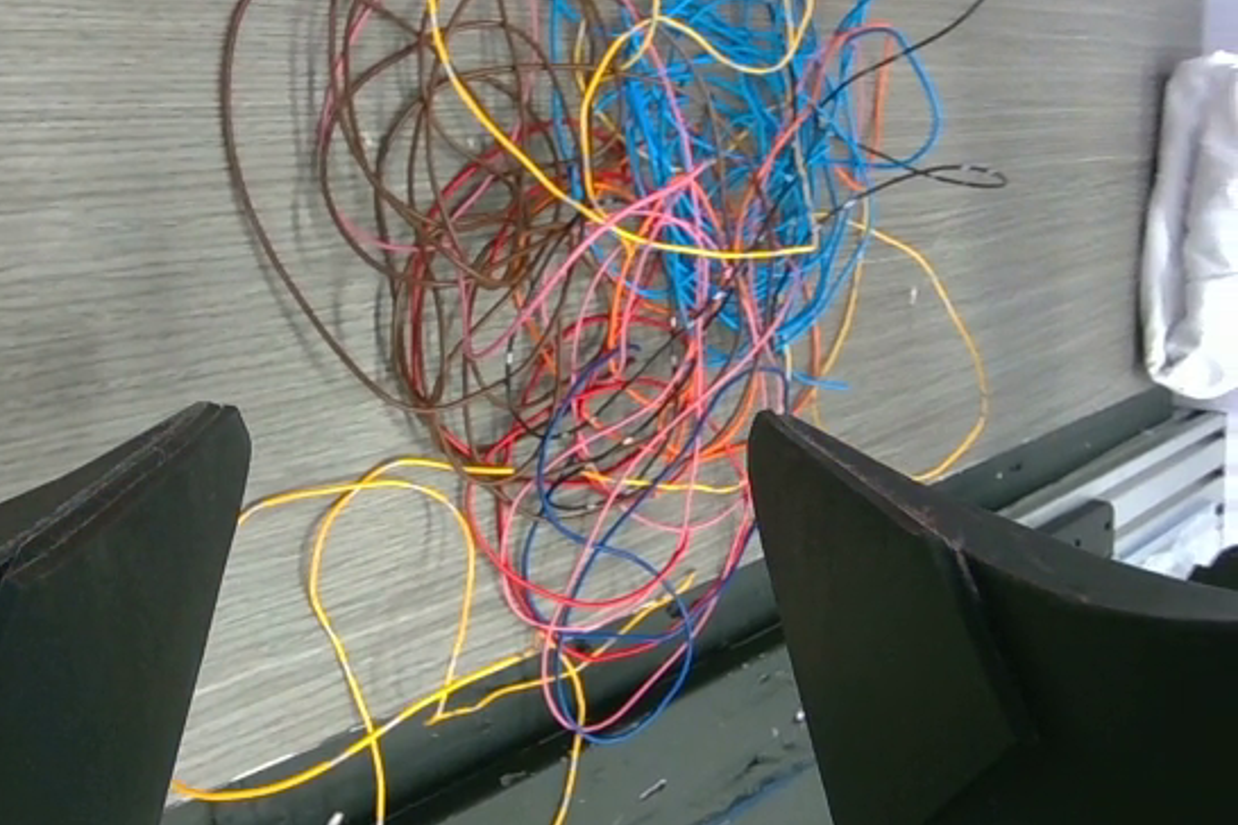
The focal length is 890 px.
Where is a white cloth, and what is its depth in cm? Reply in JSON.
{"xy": [1189, 254], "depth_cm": 54.2}
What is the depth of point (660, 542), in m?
0.333
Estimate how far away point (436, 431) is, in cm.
26.5
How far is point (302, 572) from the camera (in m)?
0.252
